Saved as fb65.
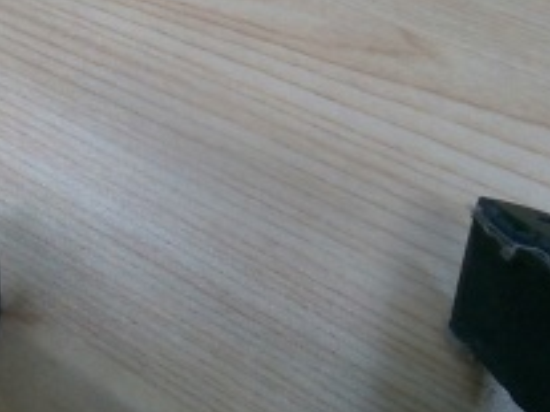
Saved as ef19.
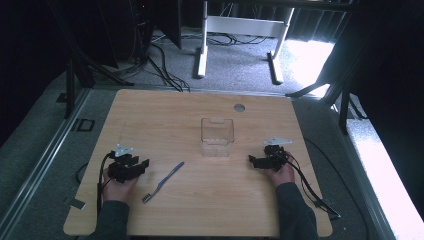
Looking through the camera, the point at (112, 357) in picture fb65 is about 95 mm away.
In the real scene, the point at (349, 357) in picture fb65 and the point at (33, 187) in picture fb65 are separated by 66 mm, point to point.
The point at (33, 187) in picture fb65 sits 107 mm from the camera.
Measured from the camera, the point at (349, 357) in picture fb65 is 102 mm away.
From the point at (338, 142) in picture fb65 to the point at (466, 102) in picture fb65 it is 30 mm.
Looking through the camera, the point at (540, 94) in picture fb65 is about 136 mm away.
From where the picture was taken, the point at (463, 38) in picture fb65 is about 141 mm away.
